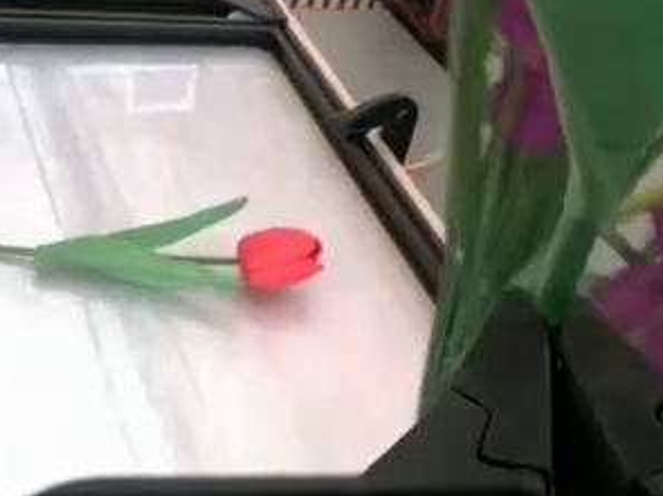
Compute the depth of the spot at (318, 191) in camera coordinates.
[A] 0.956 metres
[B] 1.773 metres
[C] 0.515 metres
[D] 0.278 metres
C
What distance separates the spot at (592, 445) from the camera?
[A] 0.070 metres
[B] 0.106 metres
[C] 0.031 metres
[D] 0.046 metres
A
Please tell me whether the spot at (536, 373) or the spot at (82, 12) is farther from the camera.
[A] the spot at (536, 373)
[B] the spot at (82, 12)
B
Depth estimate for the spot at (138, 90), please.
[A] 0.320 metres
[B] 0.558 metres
B
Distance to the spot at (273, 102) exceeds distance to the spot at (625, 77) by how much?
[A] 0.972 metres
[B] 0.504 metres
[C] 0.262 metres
B
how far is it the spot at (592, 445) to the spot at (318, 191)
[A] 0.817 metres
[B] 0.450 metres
B
